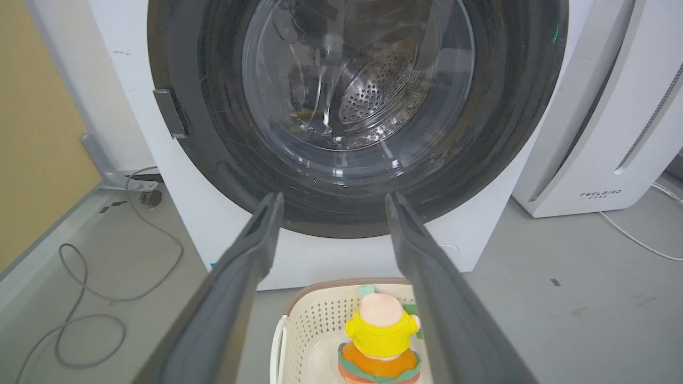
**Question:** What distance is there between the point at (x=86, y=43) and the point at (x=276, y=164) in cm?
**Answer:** around 81.1 cm

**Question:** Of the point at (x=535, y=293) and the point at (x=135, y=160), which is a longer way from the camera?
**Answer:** the point at (x=135, y=160)

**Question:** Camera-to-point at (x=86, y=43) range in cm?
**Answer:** around 71.3 cm

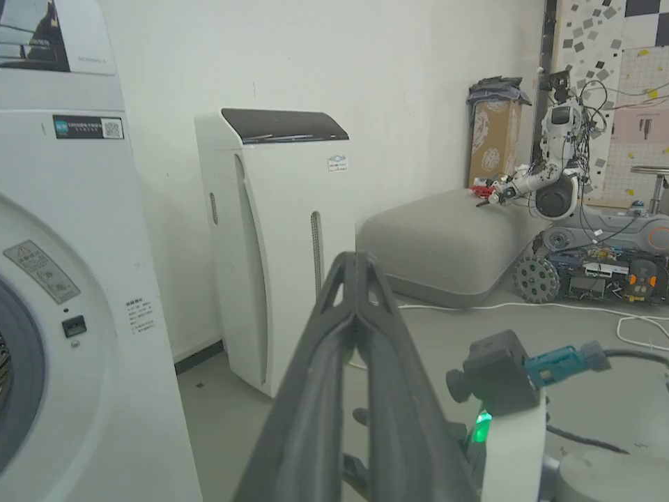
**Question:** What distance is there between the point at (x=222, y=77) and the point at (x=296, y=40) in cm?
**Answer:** around 31.0 cm

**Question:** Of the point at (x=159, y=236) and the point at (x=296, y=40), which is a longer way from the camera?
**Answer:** the point at (x=296, y=40)

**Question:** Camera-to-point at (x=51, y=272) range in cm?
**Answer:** around 38.7 cm

